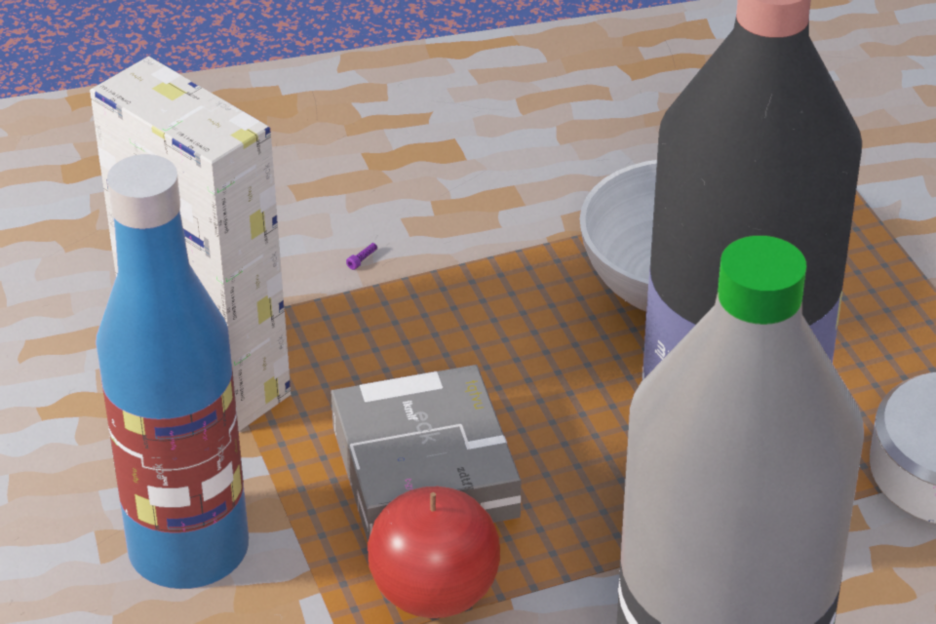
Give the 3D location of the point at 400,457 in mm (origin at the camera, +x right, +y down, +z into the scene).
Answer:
(-34, 72, 1128)

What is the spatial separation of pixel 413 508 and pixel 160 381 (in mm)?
137

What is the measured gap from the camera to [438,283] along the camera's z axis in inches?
50.01

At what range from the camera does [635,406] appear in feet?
2.813

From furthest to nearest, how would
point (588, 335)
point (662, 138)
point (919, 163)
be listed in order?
1. point (919, 163)
2. point (588, 335)
3. point (662, 138)

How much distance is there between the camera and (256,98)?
140.2cm

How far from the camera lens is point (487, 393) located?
3.818 ft

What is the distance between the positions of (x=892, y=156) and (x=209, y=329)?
511 millimetres

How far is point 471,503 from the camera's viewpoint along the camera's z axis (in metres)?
1.071

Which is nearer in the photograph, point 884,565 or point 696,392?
point 696,392

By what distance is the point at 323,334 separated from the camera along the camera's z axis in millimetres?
1238

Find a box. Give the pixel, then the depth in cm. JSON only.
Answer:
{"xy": [424, 442], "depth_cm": 113.6}

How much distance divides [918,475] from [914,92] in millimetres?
367

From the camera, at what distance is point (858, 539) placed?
1.125m

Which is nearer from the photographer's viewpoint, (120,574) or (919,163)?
(120,574)

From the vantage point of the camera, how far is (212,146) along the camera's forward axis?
107.3 cm

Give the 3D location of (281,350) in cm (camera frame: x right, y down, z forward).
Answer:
(-9.7, 2.0, 117.7)

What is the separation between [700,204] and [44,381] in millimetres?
415
